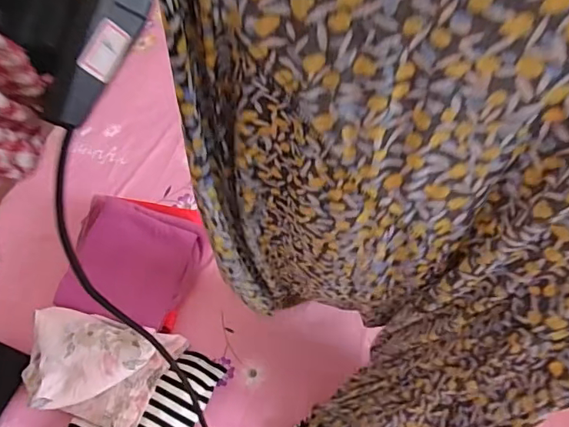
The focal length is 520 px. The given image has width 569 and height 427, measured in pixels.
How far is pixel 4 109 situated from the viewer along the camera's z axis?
0.638 ft

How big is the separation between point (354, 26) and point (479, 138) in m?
0.127

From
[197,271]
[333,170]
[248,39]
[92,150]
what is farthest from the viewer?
[92,150]

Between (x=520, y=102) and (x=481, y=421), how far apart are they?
0.406m

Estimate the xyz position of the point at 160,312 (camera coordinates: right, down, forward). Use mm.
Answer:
(-210, 165, 877)

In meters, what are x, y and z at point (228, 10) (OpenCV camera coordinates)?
(-0.037, -0.135, 0.341)

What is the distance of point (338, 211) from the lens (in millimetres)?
475

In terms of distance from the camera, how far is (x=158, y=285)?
887mm

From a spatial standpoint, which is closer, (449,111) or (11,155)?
(11,155)

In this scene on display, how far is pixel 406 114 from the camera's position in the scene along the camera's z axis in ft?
1.240

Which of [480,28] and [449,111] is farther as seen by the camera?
[449,111]

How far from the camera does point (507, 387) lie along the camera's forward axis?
1.919 feet

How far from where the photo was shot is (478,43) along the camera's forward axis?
315mm

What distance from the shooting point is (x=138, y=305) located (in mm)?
871

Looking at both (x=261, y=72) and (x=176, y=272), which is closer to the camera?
(x=261, y=72)

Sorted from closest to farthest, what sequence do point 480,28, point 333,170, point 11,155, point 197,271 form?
1. point 11,155
2. point 480,28
3. point 333,170
4. point 197,271

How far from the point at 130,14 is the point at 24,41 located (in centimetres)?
4.6

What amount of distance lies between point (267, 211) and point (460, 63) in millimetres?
282

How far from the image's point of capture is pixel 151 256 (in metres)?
0.891

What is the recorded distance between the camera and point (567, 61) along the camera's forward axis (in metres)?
0.317

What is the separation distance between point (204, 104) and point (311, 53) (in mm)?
139

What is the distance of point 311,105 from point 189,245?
58.2 centimetres

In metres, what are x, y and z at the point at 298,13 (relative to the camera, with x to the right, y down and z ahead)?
(0.008, -0.124, 0.320)
